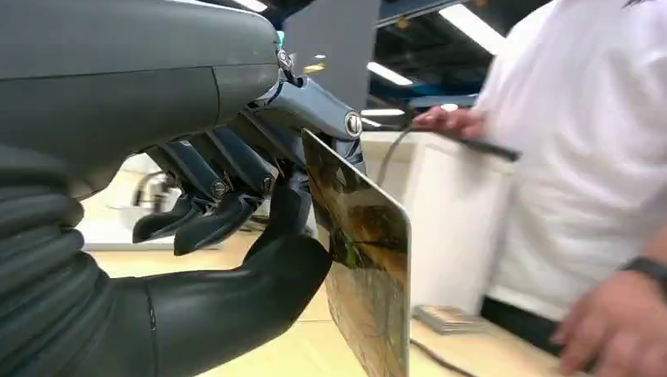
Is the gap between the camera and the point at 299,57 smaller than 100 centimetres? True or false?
true
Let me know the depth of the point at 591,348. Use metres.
around 0.365 metres
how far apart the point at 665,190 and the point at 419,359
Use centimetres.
around 39.0 centimetres
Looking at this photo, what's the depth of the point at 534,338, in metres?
around 0.531 metres
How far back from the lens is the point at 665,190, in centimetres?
around 47.1 centimetres
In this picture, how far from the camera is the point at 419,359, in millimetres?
around 366 millimetres
